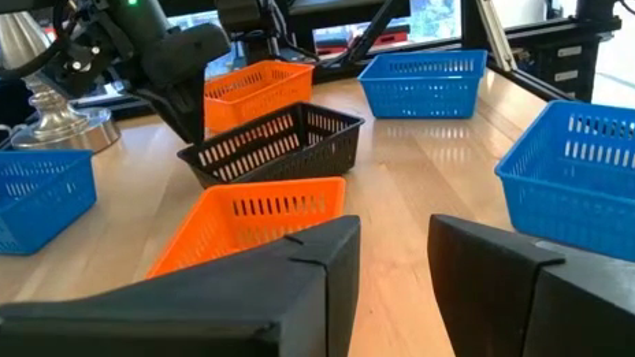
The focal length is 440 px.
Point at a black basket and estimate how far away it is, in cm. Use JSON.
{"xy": [264, 148], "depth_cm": 50.6}
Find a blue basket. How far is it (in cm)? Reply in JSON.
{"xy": [590, 170], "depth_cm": 41.8}
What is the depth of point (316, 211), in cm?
35.8
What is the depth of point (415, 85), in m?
0.565
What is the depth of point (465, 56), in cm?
63.8
